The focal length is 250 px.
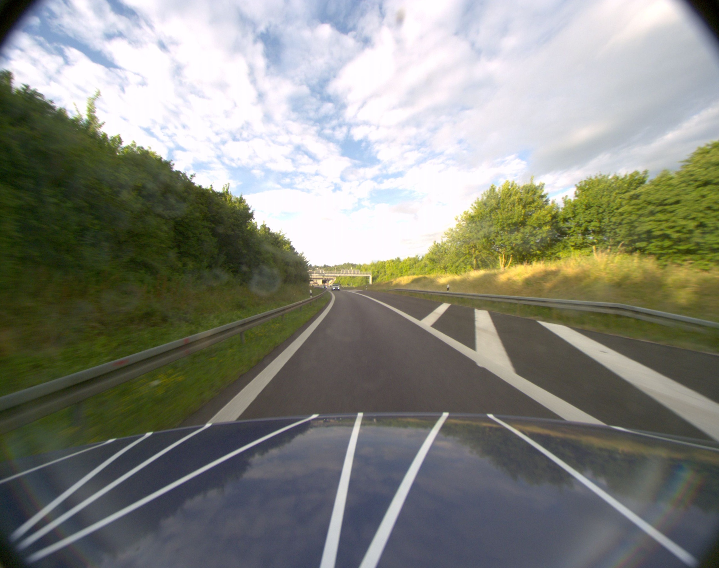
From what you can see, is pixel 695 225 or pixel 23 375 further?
pixel 695 225

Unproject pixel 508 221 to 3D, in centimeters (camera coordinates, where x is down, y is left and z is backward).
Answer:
(-565, -1272, -2176)

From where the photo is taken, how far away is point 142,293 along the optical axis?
340 inches

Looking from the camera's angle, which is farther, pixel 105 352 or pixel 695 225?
pixel 695 225

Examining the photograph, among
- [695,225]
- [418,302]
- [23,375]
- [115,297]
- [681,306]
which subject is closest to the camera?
[23,375]

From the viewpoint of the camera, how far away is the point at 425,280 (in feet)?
128

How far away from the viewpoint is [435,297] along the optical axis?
21.3 metres

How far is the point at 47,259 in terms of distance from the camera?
22.4 feet

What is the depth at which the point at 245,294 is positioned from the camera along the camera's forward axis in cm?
1632

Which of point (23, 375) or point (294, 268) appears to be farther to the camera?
point (294, 268)

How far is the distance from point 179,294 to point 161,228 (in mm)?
2708

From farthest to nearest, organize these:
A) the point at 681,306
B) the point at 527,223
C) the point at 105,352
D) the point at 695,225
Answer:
the point at 527,223, the point at 695,225, the point at 681,306, the point at 105,352

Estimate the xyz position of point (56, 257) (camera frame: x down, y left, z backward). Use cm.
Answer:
(-84, 884, -734)

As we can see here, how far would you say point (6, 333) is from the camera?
15.3 ft

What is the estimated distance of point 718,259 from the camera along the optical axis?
8.79m

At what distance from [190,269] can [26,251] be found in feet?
17.3

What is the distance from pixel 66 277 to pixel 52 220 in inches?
61.5

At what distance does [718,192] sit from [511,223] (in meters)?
14.6

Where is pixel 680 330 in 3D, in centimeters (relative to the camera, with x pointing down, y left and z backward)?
(96, -697, -552)

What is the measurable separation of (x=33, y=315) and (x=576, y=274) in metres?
20.8

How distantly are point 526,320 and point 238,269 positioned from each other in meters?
17.2

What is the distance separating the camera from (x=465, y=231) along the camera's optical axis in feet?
96.1

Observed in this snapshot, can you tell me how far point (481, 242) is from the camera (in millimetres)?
25630
